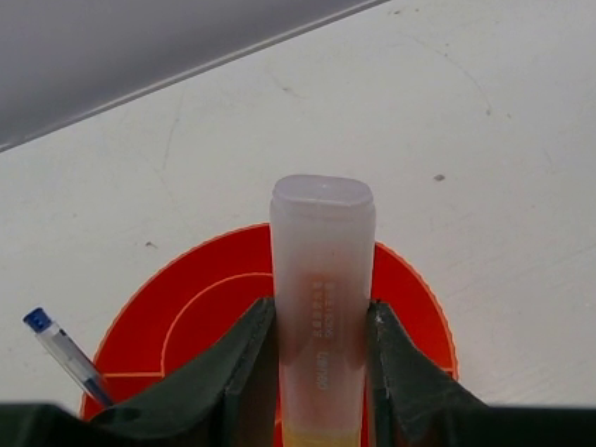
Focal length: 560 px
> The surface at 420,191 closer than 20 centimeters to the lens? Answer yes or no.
No
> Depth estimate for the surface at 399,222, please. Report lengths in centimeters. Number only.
36.0
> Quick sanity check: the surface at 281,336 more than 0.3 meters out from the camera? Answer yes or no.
No
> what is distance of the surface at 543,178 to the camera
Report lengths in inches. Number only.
14.1
